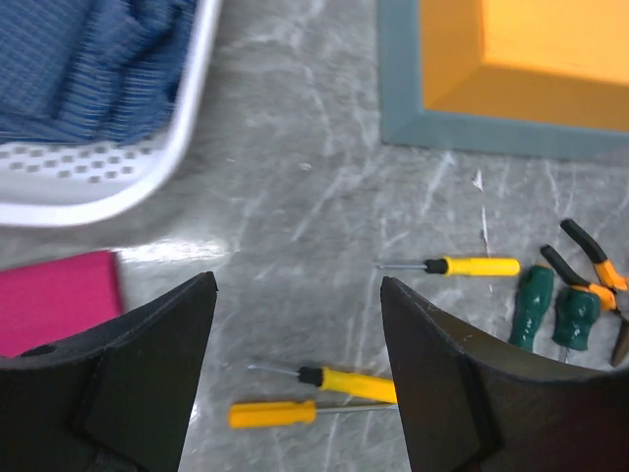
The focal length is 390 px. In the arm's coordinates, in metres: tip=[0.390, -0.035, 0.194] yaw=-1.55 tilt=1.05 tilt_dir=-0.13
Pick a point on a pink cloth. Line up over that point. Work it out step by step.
Pink cloth: pixel (54, 300)
Where the gripper would land: (253, 291)
Offset right in the picture ≈ -0.139 m
Offset up in the picture ≈ -0.009 m
Picture right, in the arm's axes = (cos(yaw), sin(yaw)) = (cos(-1.55), sin(-1.55)) = (0.021, -1.000)
Picture up, in the arm's axes = (-sin(yaw), cos(yaw)) = (1.000, 0.021)
Move = offset right × picture right + offset up × picture up = -0.139 × (0.021, -1.000) + (-0.009) × (1.000, 0.021) = (-0.012, 0.139) m
Target = tip + move = (0.390, -0.035) + (-0.012, 0.139) = (0.378, 0.104) m
Distance to move = √((-0.012)² + 0.139²) = 0.140 m
Lined up before the move (within 0.02 m)? 0.140 ≥ 0.02, so no
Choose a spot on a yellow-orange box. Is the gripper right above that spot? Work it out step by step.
Yellow-orange box: pixel (531, 59)
Where the gripper would land: (253, 291)
Offset right in the picture ≈ 0.142 m
Offset up in the picture ≈ 0.135 m
Picture right, in the arm's axes = (cos(yaw), sin(yaw)) = (cos(-1.55), sin(-1.55)) = (0.021, -1.000)
Picture up, in the arm's axes = (-sin(yaw), cos(yaw)) = (1.000, 0.021)
Move = offset right × picture right + offset up × picture up = 0.142 × (0.021, -1.000) + 0.135 × (1.000, 0.021) = (0.138, -0.139) m
Target = tip + move = (0.390, -0.035) + (0.138, -0.139) = (0.528, -0.174) m
Distance to move = √(0.138² + (-0.139)²) = 0.196 m
Lined up (within 0.02 m)? 0.196 ≥ 0.02, so no
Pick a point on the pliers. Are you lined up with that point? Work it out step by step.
Pliers: pixel (606, 271)
Where the gripper would land: (253, 291)
Offset right in the picture ≈ 0.358 m
Offset up in the picture ≈ 0.025 m
Picture right, in the arm's axes = (cos(yaw), sin(yaw)) = (cos(-1.55), sin(-1.55)) = (0.021, -1.000)
Picture up, in the arm's axes = (-sin(yaw), cos(yaw)) = (1.000, 0.021)
Move = offset right × picture right + offset up × picture up = 0.358 × (0.021, -1.000) + 0.025 × (1.000, 0.021) = (0.033, -0.357) m
Target = tip + move = (0.390, -0.035) + (0.033, -0.357) = (0.423, -0.392) m
Distance to move = √(0.033² + (-0.357)²) = 0.359 m
Lined up (within 0.02 m)? 0.359 ≥ 0.02, so no
